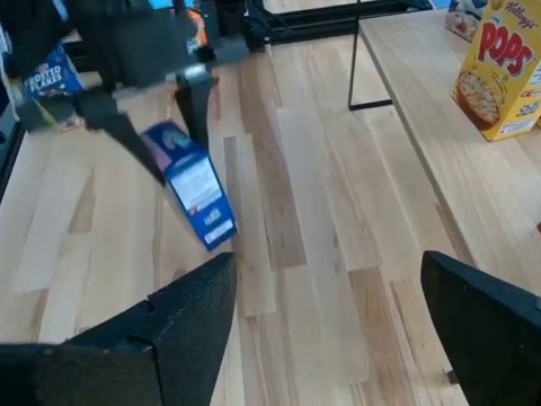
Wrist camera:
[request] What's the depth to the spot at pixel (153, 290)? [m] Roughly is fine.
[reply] Roughly 0.44 meters.
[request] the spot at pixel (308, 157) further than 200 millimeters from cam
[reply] Yes.
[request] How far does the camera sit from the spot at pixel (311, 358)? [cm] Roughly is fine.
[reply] Roughly 38 centimeters.
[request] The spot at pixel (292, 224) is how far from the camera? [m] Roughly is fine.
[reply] Roughly 0.47 meters.
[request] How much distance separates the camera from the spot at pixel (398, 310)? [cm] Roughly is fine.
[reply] Roughly 39 centimeters.
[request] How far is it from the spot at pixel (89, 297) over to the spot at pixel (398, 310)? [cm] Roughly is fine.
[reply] Roughly 36 centimeters.
